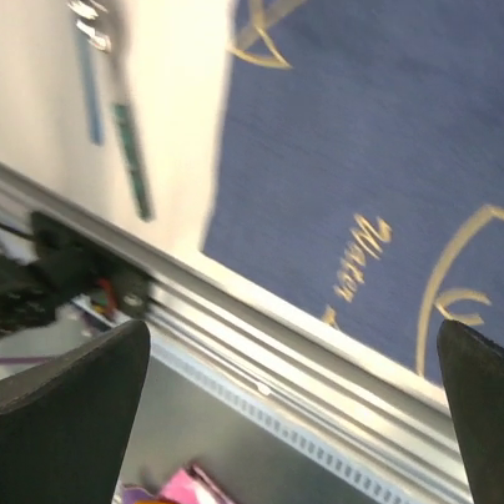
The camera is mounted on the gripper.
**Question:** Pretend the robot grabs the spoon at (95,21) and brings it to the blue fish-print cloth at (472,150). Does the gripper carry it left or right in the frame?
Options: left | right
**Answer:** right

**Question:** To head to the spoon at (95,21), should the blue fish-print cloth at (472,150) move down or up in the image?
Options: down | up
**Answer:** up

